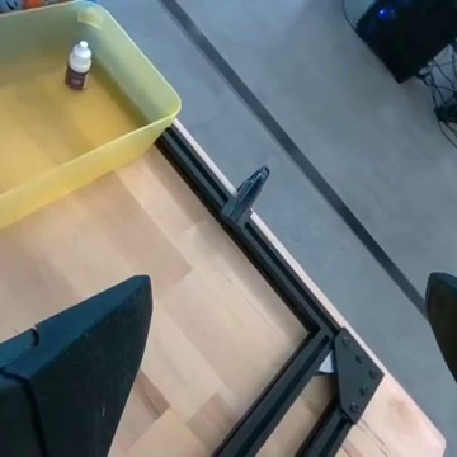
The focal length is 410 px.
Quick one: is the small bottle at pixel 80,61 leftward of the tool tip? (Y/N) Y
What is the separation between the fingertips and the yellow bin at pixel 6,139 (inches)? 12.4 in
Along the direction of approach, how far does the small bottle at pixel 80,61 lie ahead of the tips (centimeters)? 27.9 cm
